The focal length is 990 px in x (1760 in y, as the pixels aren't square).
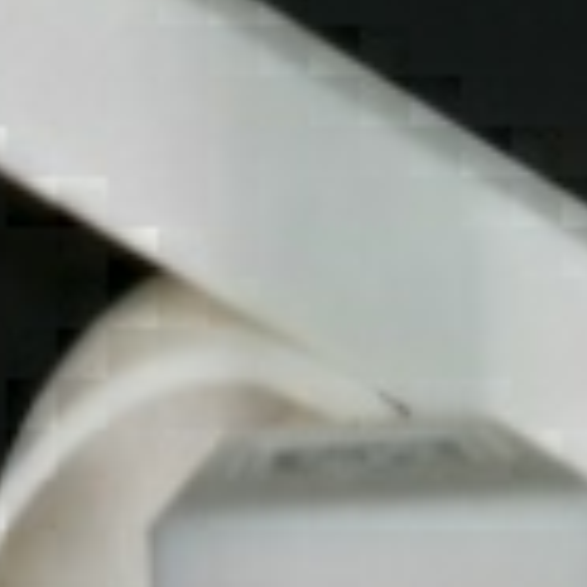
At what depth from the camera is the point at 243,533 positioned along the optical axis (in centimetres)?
6.7

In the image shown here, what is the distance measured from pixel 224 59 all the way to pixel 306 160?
1.3 cm

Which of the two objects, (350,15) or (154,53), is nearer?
(154,53)

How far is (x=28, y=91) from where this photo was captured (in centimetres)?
13.1

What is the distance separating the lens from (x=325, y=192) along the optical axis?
0.13 metres

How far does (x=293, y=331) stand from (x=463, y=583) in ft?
0.23

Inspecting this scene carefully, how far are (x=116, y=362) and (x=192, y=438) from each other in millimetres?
20

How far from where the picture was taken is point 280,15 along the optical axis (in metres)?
0.16

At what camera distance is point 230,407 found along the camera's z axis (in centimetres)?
15.6

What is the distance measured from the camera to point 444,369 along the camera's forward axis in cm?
13.6

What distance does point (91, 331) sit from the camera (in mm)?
162

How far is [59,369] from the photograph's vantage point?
0.533 feet

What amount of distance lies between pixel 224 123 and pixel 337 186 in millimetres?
16

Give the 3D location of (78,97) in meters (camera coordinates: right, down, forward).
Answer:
(-0.028, -0.014, 0.131)

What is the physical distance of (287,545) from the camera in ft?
0.22

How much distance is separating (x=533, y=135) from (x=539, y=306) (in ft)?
0.10

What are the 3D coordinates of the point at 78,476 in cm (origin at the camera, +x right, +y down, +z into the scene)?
(-3.4, 1.6, 15.8)

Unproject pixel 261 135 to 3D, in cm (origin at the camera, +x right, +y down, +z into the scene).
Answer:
(-0.4, -1.2, 13.2)
